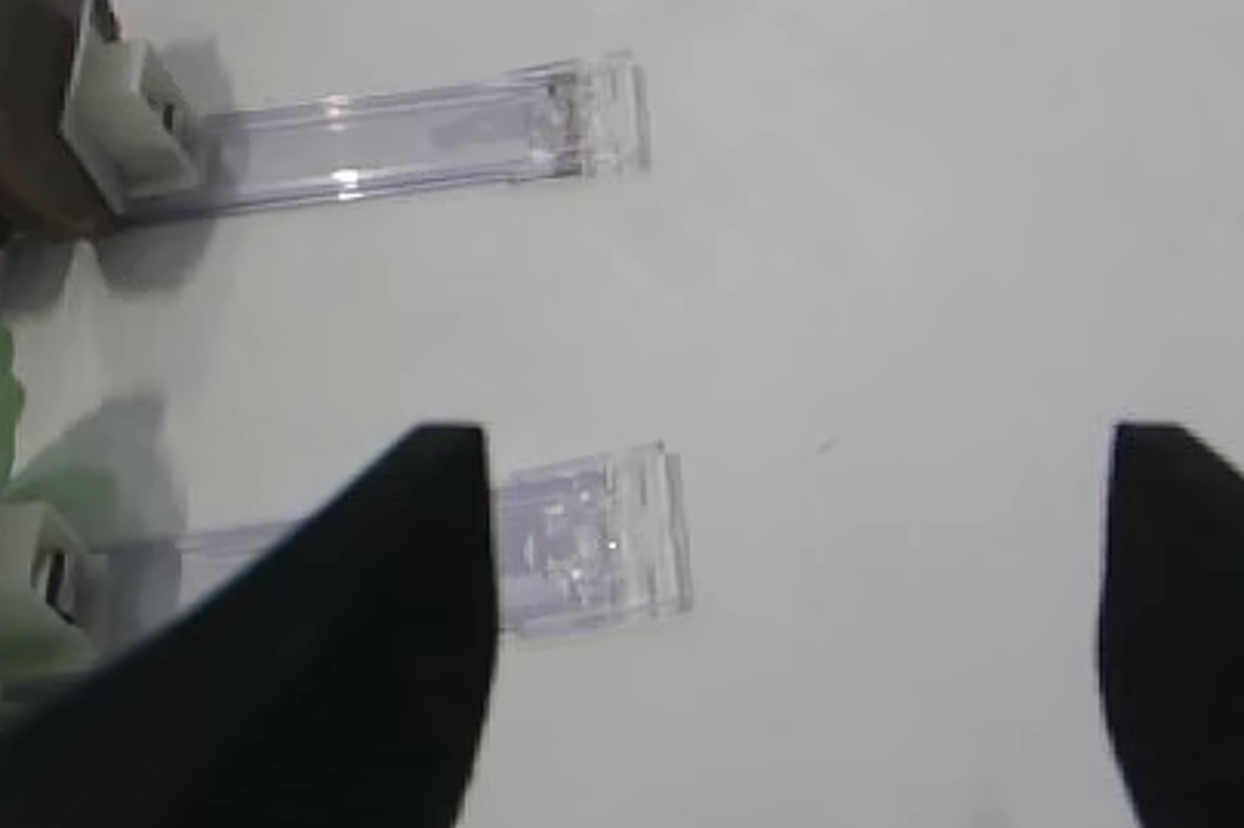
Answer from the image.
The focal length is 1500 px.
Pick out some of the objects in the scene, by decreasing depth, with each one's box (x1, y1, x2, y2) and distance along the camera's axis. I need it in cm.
- clear plastic rail: [126, 52, 650, 225], 41.9 cm
- clear plastic rail: [80, 443, 693, 656], 34.3 cm

